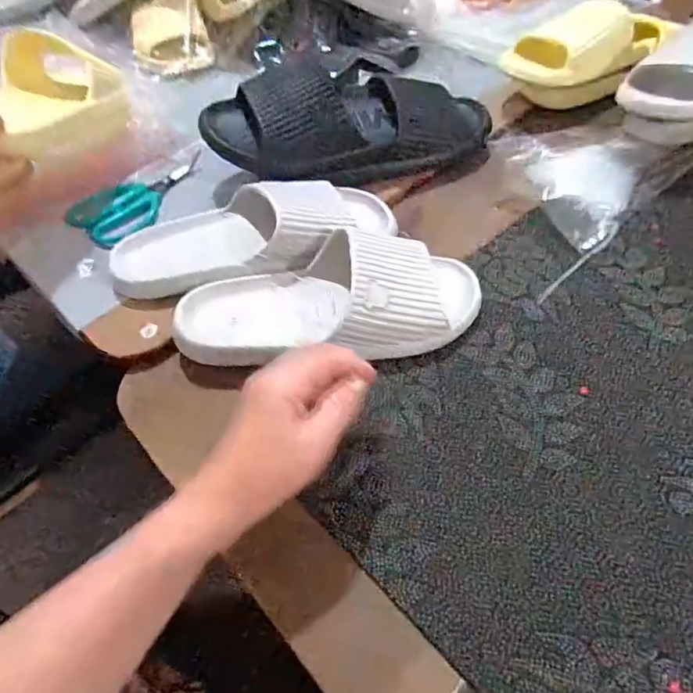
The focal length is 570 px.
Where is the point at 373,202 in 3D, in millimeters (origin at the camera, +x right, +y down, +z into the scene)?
(27, -141, 559)

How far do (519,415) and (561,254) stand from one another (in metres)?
0.19

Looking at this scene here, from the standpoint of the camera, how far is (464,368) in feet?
1.53

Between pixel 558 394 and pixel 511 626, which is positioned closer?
pixel 511 626

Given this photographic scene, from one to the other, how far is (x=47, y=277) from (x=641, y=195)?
2.013 feet

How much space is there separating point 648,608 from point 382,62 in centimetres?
64.6

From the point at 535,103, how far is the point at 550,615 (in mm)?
604

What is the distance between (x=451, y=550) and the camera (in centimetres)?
37.6

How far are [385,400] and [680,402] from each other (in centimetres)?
23.0

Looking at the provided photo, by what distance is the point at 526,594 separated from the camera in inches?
14.08

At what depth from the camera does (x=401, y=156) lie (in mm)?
580

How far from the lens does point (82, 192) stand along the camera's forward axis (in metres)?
0.57

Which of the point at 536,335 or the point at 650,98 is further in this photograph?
the point at 650,98

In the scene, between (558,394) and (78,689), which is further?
(558,394)

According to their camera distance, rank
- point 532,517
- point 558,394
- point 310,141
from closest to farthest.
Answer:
point 532,517, point 558,394, point 310,141

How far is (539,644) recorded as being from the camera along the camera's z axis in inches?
13.38

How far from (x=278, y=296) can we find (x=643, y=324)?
1.035 ft

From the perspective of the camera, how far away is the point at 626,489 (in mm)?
397

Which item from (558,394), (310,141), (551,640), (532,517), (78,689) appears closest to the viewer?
(78,689)

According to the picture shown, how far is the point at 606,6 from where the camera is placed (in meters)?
0.64

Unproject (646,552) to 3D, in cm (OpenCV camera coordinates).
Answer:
(19.6, 13.5, 37.1)

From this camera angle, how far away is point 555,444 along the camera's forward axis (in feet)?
1.38

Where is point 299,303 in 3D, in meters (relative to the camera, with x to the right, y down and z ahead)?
(-0.040, -0.037, 0.493)
